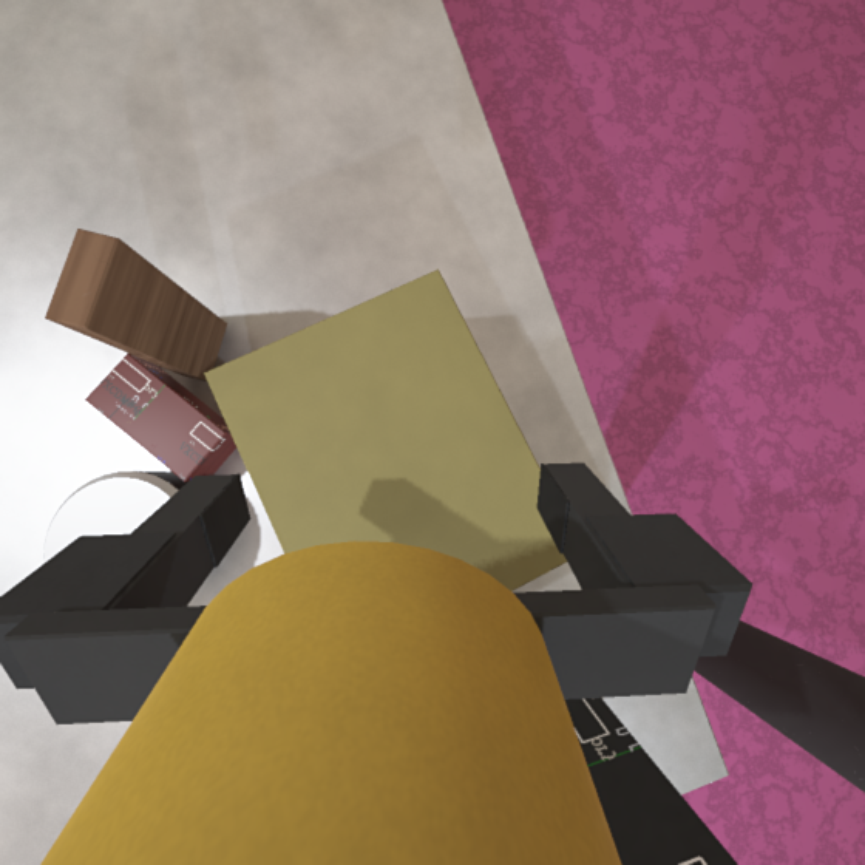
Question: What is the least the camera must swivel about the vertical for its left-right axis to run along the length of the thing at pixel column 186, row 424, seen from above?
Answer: 38 degrees

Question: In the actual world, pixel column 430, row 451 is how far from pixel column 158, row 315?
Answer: 15.9 centimeters

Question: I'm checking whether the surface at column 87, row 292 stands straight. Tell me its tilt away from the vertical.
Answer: 89 degrees

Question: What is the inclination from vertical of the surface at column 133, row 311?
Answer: 0 degrees

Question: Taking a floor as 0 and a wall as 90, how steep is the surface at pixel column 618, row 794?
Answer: 90 degrees

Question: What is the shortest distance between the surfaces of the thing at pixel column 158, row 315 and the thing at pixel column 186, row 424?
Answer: 0.5 centimeters

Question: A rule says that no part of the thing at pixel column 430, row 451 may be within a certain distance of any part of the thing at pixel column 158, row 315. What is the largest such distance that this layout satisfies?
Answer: 3.5 centimeters

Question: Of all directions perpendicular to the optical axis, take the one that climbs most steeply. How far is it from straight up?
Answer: 84 degrees

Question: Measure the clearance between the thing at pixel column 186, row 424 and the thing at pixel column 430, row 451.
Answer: 1.8 centimeters

